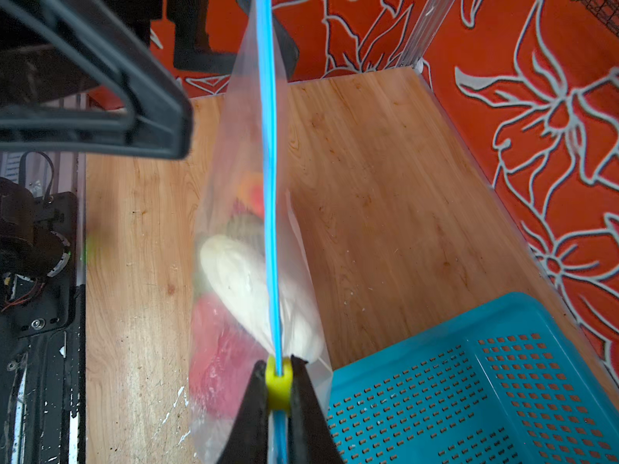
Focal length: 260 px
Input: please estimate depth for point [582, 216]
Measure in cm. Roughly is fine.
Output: 45 cm
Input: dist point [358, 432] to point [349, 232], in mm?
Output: 260 mm
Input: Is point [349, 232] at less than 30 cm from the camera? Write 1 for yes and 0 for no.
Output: 0
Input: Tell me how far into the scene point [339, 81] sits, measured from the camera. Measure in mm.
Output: 583 mm
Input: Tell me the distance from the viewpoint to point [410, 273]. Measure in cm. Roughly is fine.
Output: 45 cm
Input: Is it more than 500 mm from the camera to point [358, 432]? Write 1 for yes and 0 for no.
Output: 0
